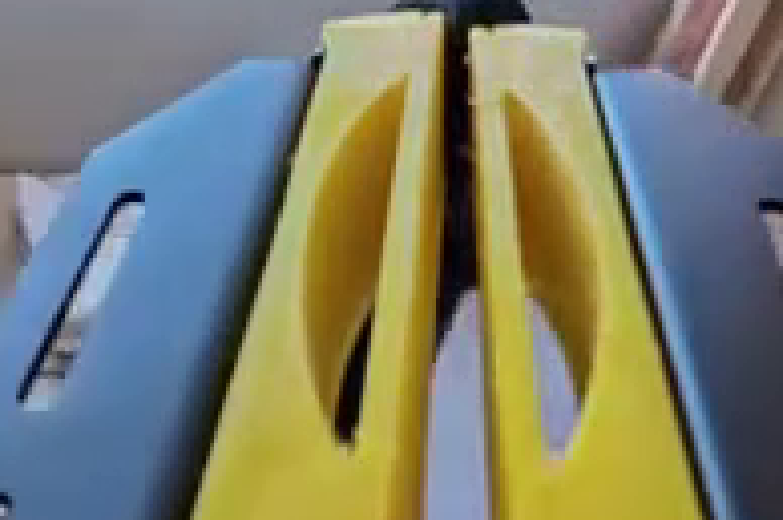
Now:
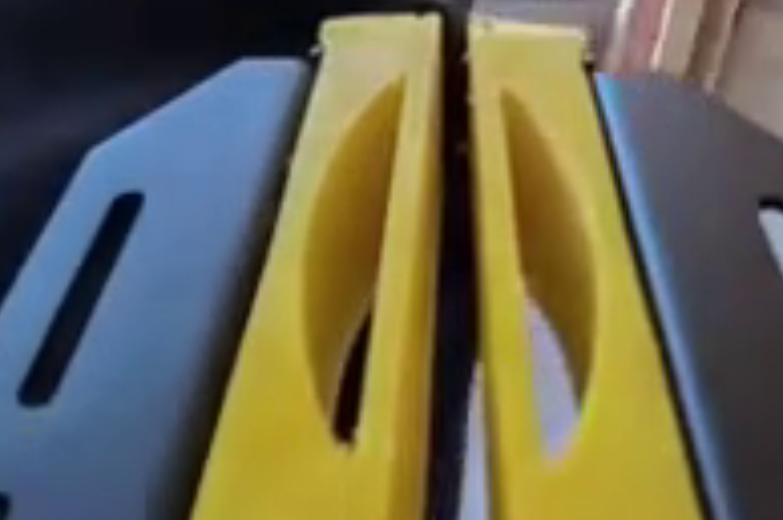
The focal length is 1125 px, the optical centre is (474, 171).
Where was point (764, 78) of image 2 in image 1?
out of view
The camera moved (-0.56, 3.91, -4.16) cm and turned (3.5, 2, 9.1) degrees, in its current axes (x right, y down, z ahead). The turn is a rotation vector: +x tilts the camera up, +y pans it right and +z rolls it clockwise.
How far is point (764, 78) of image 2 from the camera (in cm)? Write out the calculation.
Same point in image 1: out of view, so can't triangulate
Estimated depth ≈ 258.8 cm
